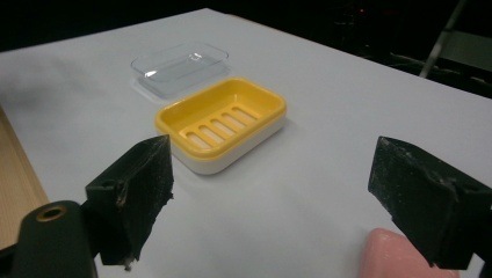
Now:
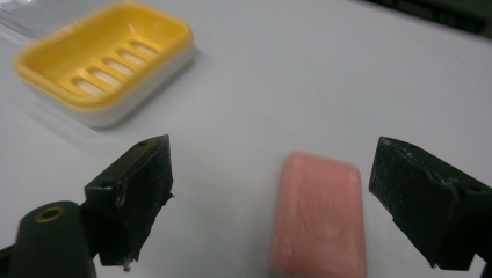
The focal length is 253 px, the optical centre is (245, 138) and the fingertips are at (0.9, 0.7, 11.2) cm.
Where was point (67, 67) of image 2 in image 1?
[186, 123]
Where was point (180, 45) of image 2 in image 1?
[275, 115]
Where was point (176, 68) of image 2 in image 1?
[270, 134]
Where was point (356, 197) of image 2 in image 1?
out of view
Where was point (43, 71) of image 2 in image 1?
[170, 124]
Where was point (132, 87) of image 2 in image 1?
[233, 145]
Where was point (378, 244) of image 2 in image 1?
out of view
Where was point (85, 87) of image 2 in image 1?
[195, 140]
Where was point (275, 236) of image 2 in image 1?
out of view
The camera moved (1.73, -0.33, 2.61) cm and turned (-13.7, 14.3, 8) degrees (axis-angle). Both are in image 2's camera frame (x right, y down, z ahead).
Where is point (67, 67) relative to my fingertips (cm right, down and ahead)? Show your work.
Match in image 1: (186, 123)
Lens distortion: small
Corrected for the turn = (186, 123) rotated by (13.7, -14.3, -8) degrees = (103, 70)
Disparity in x = 103 - 67 = 36 px
Pixels from centre = 103 - 245 = -142 px
Depth = (focal length * move right - pixels from centre * move ahead) / disparity = (253 * 1.73 - (-142) * 2.61) / 36 = (437.69 - (-370.62)) / 36 = 808.31 / 36 = 22.5 cm
Right of the camera ~ -16.0 cm
Down from the camera ~ -6.4 cm
From the fingertips = (right, down, depth) - fingertips = (-16.0, -6.4, 22.5) - (0.9, 0.7, 11.2) = (-16.9, -7.1, 11.3) cm
If I closed now, would that point be between the fingertips? no
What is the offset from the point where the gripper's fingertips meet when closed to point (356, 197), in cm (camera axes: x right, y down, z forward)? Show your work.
Match in image 1: out of view, so can't triangulate
Estimated depth ~ 16.1 cm
Right of the camera = (x - centre x) * depth / focal length = (356 - 245) * 16.1 / 253 = 7.1 cm
Down from the camera = (y - centre y) * depth / focal length = (197 - 138) * 16.1 / 253 = 3.8 cm
From the fingertips = (right, down, depth) - fingertips = (7.1, 3.8, 16.1) - (0.9, 0.7, 11.2) = (6.2, 3.1, 4.9) cm
If I closed now, would that point be between the fingertips? no
